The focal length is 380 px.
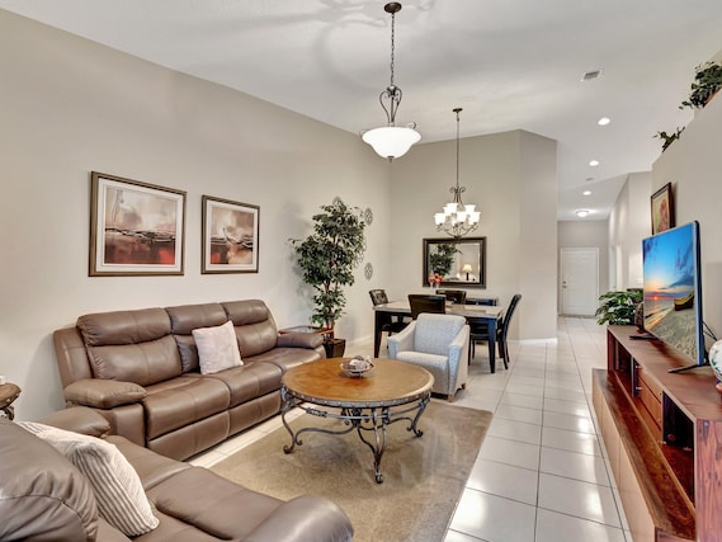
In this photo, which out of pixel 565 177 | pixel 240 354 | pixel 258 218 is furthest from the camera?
pixel 565 177

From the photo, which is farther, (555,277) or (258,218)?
(555,277)

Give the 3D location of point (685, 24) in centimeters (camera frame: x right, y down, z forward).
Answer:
(281, -213, 323)

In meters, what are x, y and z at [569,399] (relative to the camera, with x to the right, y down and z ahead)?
(2.10, 1.29, 3.79)

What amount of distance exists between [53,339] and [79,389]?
772 mm

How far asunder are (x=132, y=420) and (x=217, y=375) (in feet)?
2.53

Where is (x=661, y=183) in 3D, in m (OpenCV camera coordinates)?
(2.56, -0.74, 3.18)

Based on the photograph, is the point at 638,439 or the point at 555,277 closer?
the point at 638,439

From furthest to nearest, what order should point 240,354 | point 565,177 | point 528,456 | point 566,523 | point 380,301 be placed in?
point 565,177, point 380,301, point 240,354, point 528,456, point 566,523

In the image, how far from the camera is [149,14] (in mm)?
2990

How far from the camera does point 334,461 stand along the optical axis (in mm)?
2616

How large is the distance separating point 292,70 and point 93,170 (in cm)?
210

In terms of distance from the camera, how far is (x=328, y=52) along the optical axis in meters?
3.68

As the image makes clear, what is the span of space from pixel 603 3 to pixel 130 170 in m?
4.14

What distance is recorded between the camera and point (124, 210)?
11.1 ft

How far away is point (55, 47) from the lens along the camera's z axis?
3.00 metres

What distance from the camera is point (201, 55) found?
3608mm

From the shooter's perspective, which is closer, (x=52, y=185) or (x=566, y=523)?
(x=566, y=523)

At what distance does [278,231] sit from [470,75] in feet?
9.52

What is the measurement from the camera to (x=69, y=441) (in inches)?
45.4

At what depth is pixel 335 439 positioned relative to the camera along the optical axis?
9.58ft

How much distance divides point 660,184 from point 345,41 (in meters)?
3.04

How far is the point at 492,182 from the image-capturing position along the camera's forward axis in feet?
21.1
